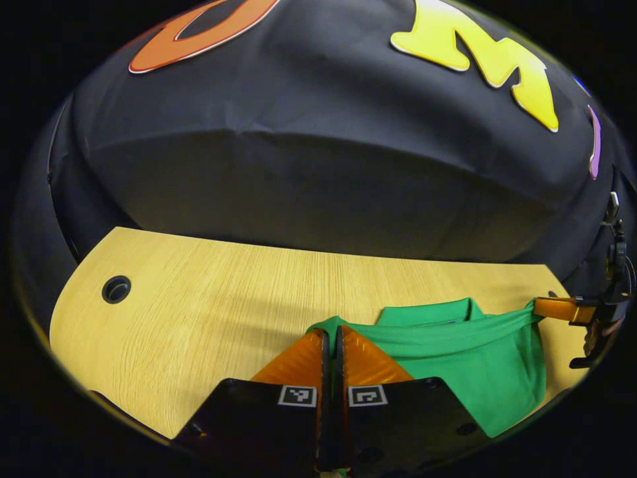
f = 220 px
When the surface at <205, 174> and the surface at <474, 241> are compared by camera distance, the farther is the surface at <474, 241>.
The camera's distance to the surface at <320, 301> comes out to 22.2 cm.
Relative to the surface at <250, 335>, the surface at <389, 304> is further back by 5.3 cm.
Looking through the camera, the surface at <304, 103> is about 17.9 cm away.
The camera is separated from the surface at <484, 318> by 19.0 cm.
